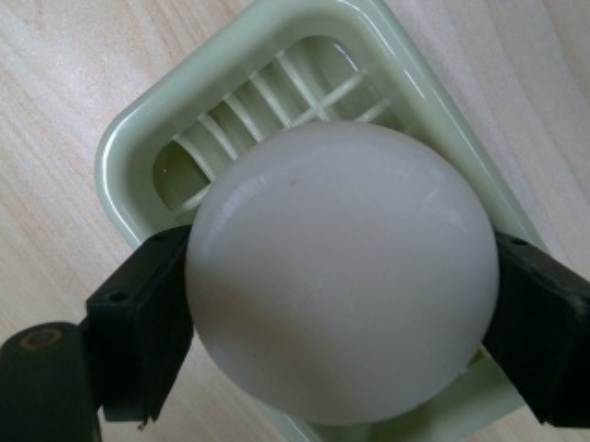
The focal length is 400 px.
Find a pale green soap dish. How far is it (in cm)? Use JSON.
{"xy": [314, 59], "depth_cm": 10.3}
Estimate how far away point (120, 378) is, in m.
0.068
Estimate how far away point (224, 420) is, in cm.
14.6
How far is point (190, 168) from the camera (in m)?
0.114
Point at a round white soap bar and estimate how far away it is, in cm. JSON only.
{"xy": [343, 279], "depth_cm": 7.3}
